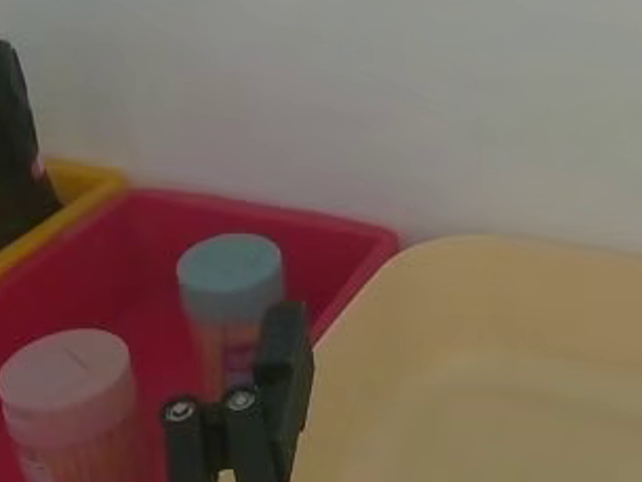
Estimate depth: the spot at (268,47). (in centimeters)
~45 cm
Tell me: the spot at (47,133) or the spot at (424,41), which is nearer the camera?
The spot at (424,41)
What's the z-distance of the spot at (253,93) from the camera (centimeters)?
~47 cm
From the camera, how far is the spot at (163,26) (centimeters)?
~47 cm
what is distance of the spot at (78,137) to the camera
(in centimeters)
~55 cm
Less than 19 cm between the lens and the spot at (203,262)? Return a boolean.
False
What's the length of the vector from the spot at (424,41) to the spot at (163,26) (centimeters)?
~15 cm
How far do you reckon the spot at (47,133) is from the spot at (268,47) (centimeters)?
~18 cm
